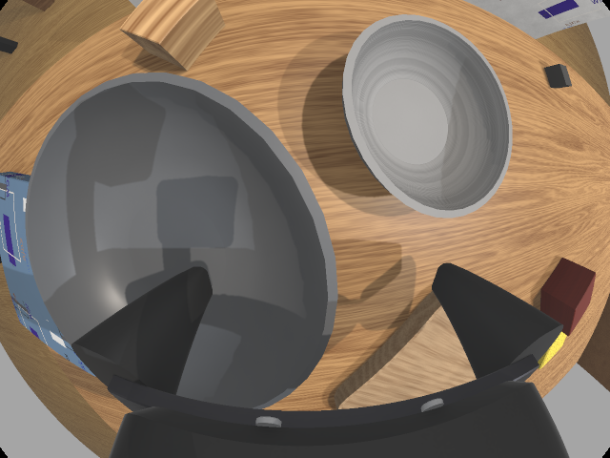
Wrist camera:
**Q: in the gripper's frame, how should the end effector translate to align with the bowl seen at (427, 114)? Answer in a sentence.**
Along its own axes, the gripper should go toward the bowl seen at (427, 114) by 52 millimetres right and 71 millimetres up.

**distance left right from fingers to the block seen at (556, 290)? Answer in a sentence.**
For the fingers to line up with the block seen at (556, 290), the hand should shift 232 millimetres right.

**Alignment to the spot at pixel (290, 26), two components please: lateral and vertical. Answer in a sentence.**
Getting the TCP in line with the spot at pixel (290, 26) takes 16 millimetres left and 115 millimetres up.

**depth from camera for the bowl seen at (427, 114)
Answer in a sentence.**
From the lens, the bowl seen at (427, 114) is about 95 millimetres away.

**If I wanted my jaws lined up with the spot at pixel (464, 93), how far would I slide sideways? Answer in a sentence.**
The left/right gap between the gripper fingers and the spot at pixel (464, 93) measures 71 millimetres right.

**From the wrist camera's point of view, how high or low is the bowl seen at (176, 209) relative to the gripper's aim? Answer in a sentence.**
On the wrist cam picture, the bowl seen at (176, 209) is away from where the fingers aim, vertically, by 28 millimetres up.

